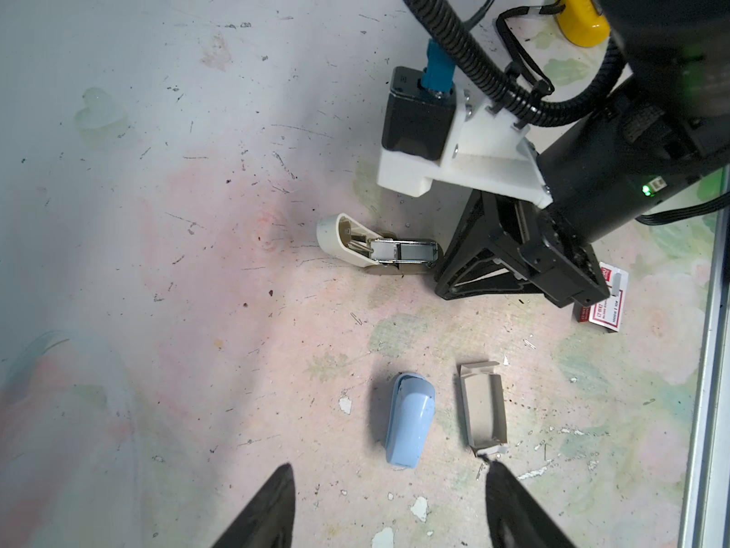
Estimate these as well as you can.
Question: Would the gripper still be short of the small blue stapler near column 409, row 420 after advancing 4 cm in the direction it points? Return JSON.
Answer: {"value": true}

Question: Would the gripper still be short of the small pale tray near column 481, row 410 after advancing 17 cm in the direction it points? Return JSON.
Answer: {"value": false}

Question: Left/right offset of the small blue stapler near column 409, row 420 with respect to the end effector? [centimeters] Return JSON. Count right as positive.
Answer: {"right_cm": 1.6}

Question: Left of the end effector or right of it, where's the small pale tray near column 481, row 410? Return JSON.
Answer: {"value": "right"}

